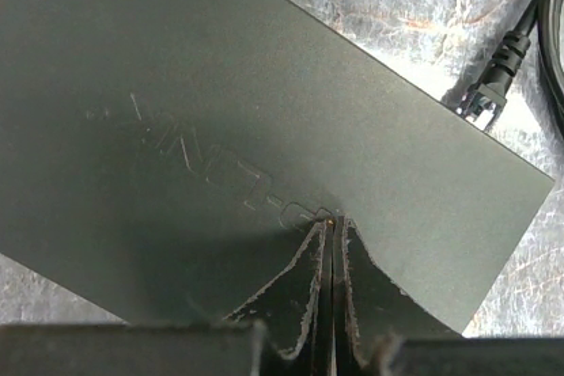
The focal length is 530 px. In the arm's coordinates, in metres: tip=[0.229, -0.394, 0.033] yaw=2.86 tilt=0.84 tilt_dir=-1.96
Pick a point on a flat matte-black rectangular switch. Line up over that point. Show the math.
Flat matte-black rectangular switch: pixel (209, 139)
Going straight down, the gripper lands at: (331, 230)
Gap right in the image ≈ -0.034 m
Gap up in the image ≈ 0.027 m
Image right, in the arm's axes = (cos(yaw), sin(yaw)) = (cos(2.86), sin(2.86)) = (-0.961, 0.278)
Image up, in the arm's axes = (-sin(yaw), cos(yaw)) = (-0.278, -0.961)
Move = gap right · image right + gap up · image up = -0.034 · (-0.961, 0.278) + 0.027 · (-0.278, -0.961) = (0.025, -0.035) m
New position = tip + move = (0.229, -0.394) + (0.025, -0.035) = (0.254, -0.429) m
Length of the move = √(0.025² + (-0.035)²) = 0.043 m
Lined up before moving (within 0.02 m)? 0.043 ≥ 0.02, so no
